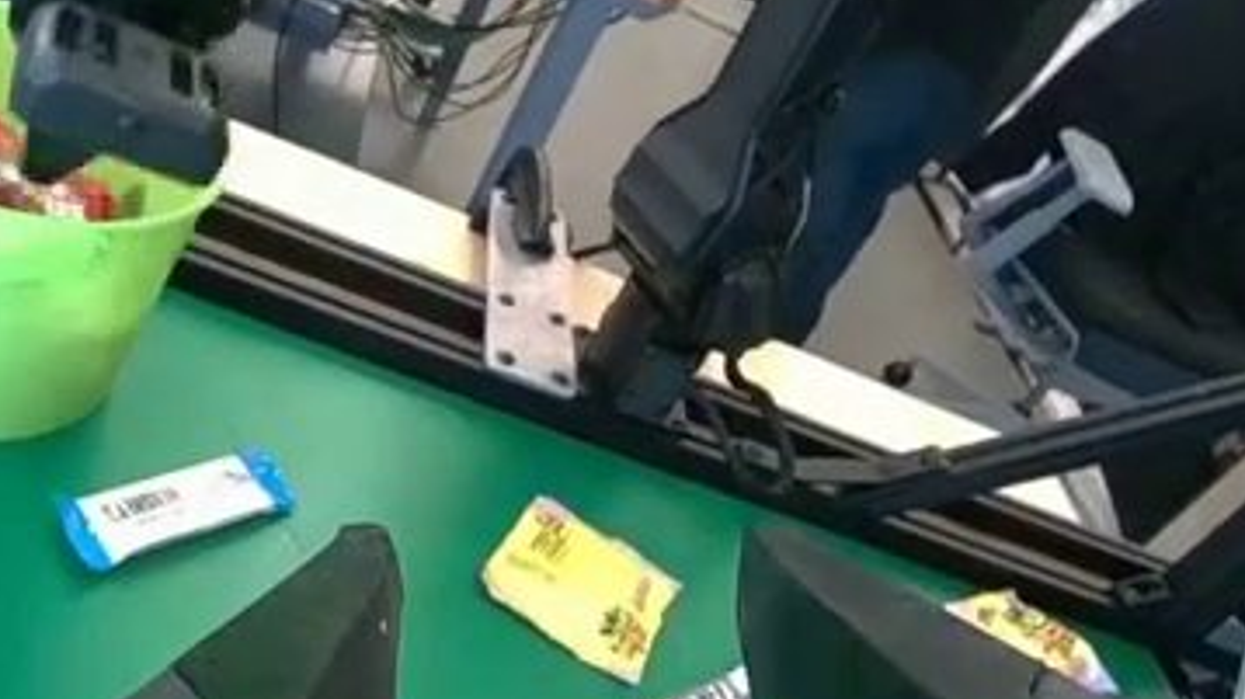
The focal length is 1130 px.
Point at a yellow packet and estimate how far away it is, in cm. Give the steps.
Location: (568, 579)
Endpoints: (508, 538), (655, 637)
Span in the image = sqrt((655 - 508)**2 + (637 - 538)**2) = 177 px
Real span ~ 7.6 cm
Depth = focal length * real span / span in the image = 1130 * 7.6 / 177 = 48.5 cm
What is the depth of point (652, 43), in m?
3.16
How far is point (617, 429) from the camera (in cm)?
58.0
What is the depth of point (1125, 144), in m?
2.11
